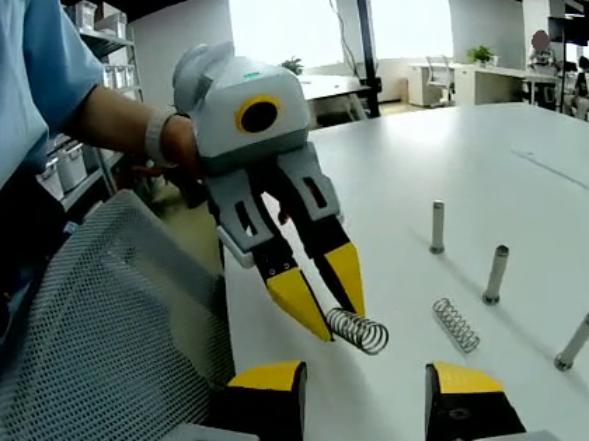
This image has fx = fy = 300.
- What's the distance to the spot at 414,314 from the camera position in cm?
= 23.4
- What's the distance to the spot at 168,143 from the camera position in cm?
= 24.8
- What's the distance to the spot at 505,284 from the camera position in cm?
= 22.7
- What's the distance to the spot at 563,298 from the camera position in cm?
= 18.5
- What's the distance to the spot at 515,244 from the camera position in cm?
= 26.7
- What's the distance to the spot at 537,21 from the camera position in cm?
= 270.7
